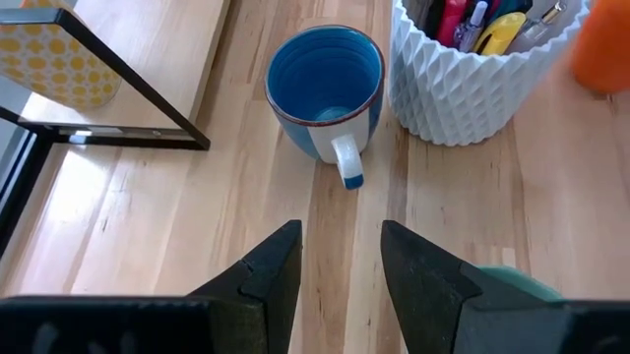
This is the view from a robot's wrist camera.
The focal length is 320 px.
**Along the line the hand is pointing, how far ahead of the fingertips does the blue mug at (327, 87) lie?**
19.9 cm

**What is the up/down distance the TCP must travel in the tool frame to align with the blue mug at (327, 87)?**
3.6 cm up

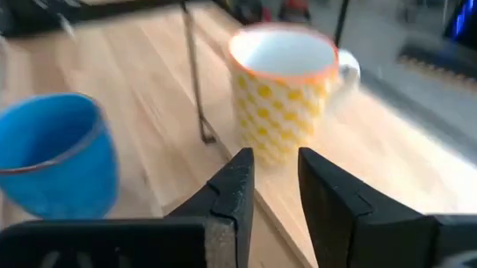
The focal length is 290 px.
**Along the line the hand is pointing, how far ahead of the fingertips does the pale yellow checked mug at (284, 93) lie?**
9.9 cm

